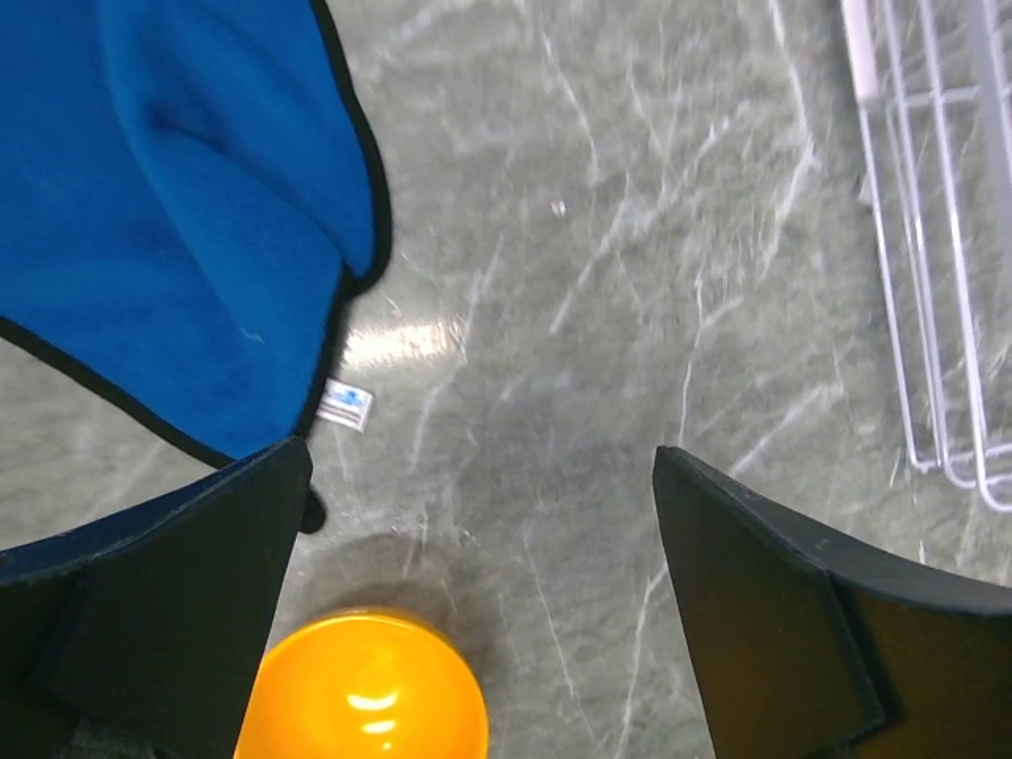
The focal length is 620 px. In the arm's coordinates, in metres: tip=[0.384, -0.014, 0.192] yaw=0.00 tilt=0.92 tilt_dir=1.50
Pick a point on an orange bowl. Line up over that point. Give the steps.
Orange bowl: pixel (372, 688)
Spot straight below the gripper: (462, 428)
Gap right in the picture ≈ -0.044 m
Gap up in the picture ≈ -0.129 m
Picture right, in the arm's axes = (cos(yaw), sin(yaw)) = (cos(0.00), sin(0.00)) = (1.000, 0.000)
Picture up, in the arm's axes = (-sin(yaw), cos(yaw)) = (0.000, 1.000)
Move = gap right * picture right + gap up * picture up = -0.044 * (1.000, 0.000) + (-0.129) * (0.000, 1.000) = (-0.044, -0.129) m
Target = tip + move = (0.384, -0.014) + (-0.044, -0.129) = (0.340, -0.143) m
Distance to move = sqrt((-0.044)^2 + (-0.129)^2) = 0.136 m
Lined up before the move (within 0.02 m)? 0.136 >= 0.02, so no
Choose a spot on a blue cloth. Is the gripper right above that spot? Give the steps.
Blue cloth: pixel (174, 222)
Spot straight below the gripper: (462, 428)
Gap right in the picture ≈ -0.134 m
Gap up in the picture ≈ 0.095 m
Picture right, in the arm's axes = (cos(yaw), sin(yaw)) = (cos(0.00), sin(0.00)) = (1.000, 0.000)
Picture up, in the arm's axes = (-sin(yaw), cos(yaw)) = (0.000, 1.000)
Move = gap right * picture right + gap up * picture up = -0.134 * (1.000, 0.000) + 0.095 * (0.000, 1.000) = (-0.134, 0.095) m
Target = tip + move = (0.384, -0.014) + (-0.134, 0.095) = (0.250, 0.081) m
Distance to move = sqrt((-0.134)^2 + 0.095^2) = 0.164 m
Lined up (within 0.02 m)? 0.164 >= 0.02, so no
